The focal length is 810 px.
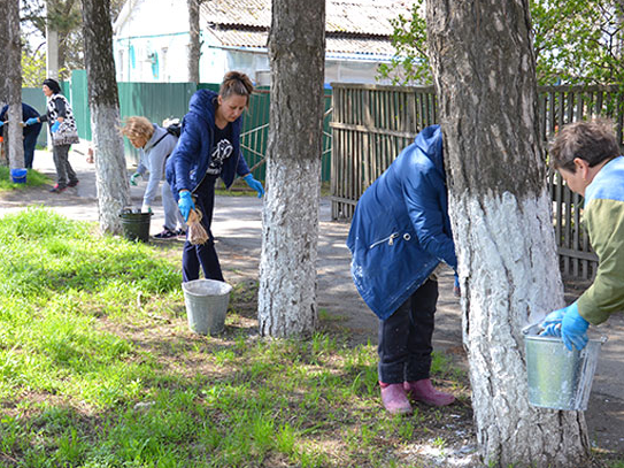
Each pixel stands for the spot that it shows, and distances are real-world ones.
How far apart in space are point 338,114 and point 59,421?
7538 mm

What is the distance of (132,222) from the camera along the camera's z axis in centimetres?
884

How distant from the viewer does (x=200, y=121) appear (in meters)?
5.89

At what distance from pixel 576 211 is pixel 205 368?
400cm

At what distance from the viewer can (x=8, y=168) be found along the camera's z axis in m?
15.6

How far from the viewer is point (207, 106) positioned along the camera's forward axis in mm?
5943

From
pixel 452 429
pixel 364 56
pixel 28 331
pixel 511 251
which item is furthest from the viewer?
pixel 364 56

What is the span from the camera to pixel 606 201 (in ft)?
9.33

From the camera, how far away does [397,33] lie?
907 cm

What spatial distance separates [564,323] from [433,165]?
1143 millimetres

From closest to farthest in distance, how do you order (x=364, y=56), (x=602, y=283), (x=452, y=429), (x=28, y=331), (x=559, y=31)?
1. (x=602, y=283)
2. (x=452, y=429)
3. (x=28, y=331)
4. (x=559, y=31)
5. (x=364, y=56)

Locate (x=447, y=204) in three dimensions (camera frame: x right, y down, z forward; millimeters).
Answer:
(660, -145, 3937)

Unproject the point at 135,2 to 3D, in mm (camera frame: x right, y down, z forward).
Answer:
(-5845, -7632, 27230)

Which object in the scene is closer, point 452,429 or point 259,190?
point 452,429

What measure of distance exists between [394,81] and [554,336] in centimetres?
707

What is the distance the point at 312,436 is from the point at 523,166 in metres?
1.74

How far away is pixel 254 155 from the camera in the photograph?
15.6m

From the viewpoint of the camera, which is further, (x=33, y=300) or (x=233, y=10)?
(x=233, y=10)

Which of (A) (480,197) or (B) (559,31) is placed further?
(B) (559,31)

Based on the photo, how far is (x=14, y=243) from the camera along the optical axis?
28.1ft

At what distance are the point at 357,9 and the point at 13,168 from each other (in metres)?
12.4

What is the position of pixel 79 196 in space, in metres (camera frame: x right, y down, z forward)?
(-3.86, -0.63, 13.65)

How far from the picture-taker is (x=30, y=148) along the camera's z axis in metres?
15.7
